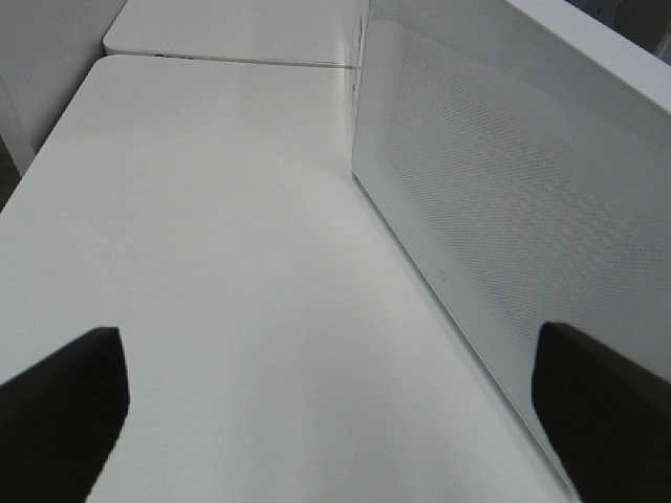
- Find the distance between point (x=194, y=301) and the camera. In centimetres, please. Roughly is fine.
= 43
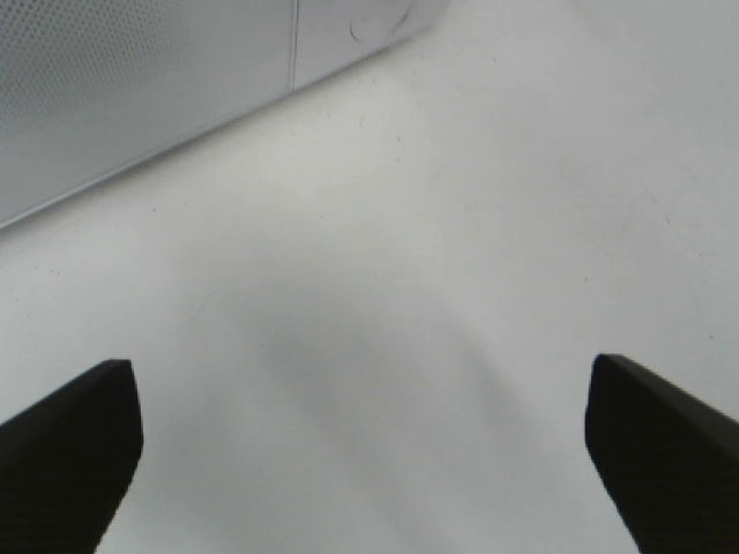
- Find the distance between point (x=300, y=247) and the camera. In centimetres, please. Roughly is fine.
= 27
